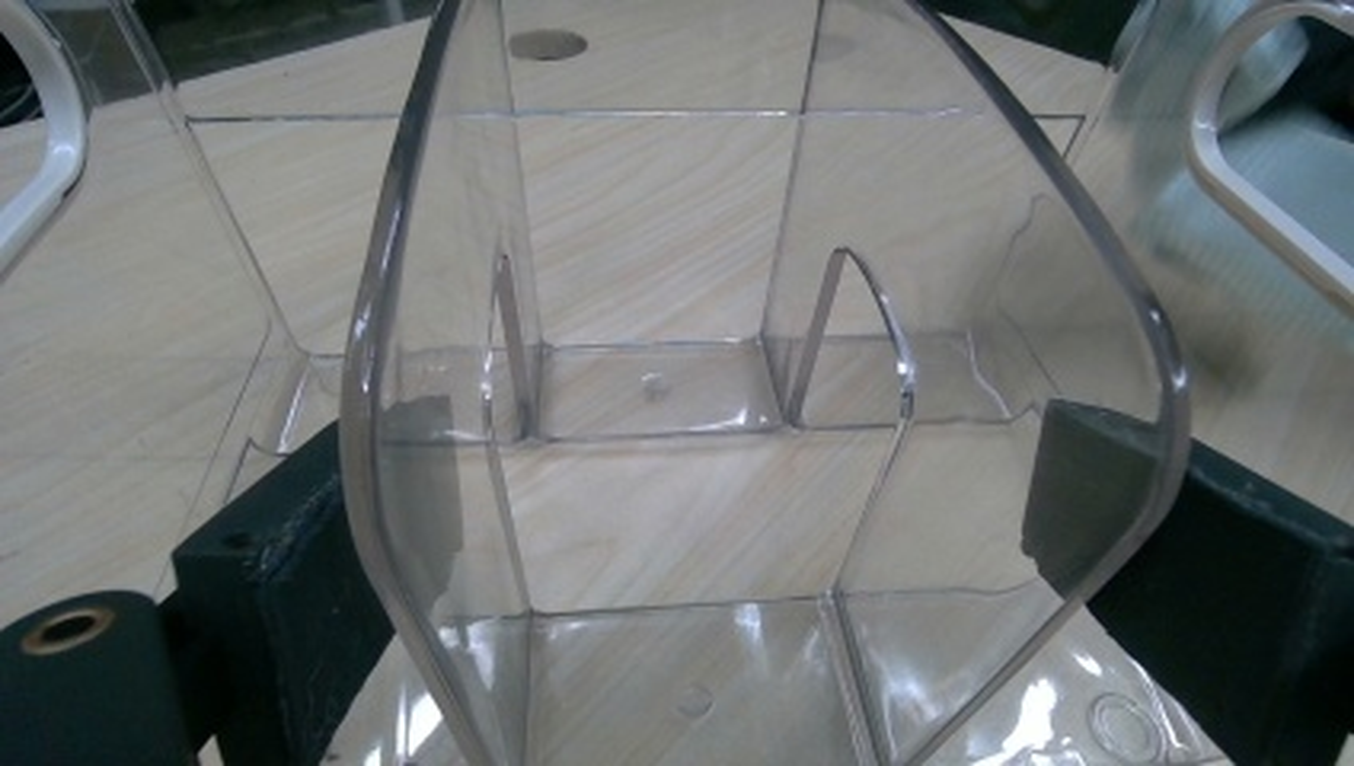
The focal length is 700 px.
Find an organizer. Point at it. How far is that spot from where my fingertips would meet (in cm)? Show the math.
Where the fingertips would meet: at (736, 429), depth ≈ 11.4 cm
Organizer: at (768, 422), depth ≈ 22.4 cm
Forward = object depth - fingertip depth = 22.4 - 11.4 = 11.0 cm
Right of the fingertips ≈ 2.0 cm
Down from the fingertips ≈ 0.5 cm
Total distance = √(forward² + right² + down²) = √(11.0² + 2.0² + 0.5²) = 11.2 cm
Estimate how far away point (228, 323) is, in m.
0.242
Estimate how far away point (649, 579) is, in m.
0.186
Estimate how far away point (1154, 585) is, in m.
0.069
